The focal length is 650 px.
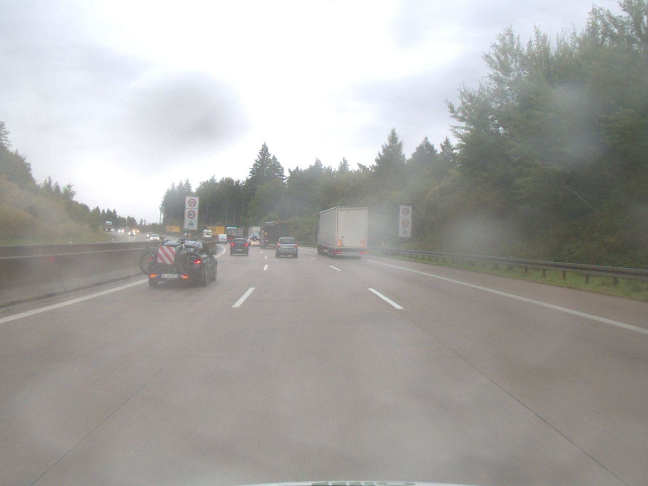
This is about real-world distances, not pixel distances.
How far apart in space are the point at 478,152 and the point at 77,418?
42.3m

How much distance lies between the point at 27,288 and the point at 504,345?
37.5 ft

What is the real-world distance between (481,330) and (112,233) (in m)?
10.7

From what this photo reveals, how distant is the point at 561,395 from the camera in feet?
21.4

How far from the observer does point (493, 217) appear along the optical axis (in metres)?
49.4

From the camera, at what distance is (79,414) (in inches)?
226

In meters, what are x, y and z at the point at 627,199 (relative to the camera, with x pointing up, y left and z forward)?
(1.86, -13.73, 29.40)

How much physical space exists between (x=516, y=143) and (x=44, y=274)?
1207 inches

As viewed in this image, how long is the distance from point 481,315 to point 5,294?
1040 centimetres

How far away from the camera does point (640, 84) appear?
964 inches

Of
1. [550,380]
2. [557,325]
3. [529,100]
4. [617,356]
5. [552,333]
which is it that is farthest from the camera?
[529,100]

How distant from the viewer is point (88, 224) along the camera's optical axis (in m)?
17.7

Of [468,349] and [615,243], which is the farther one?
[615,243]

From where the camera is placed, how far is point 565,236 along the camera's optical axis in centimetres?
3536

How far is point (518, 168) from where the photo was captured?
39.7m

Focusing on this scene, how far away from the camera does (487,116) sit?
46.0m

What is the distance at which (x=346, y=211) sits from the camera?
50.9 m

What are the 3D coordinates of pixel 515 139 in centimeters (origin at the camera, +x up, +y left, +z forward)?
(646, -1254, 4275)

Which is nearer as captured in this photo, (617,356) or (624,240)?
(617,356)

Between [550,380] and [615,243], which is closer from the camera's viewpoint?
[550,380]

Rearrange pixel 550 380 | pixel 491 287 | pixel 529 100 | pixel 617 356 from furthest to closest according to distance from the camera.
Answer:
1. pixel 529 100
2. pixel 491 287
3. pixel 617 356
4. pixel 550 380

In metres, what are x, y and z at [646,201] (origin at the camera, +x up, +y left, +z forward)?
(1.66, -13.46, 27.20)

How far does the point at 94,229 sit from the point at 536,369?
13.3 m
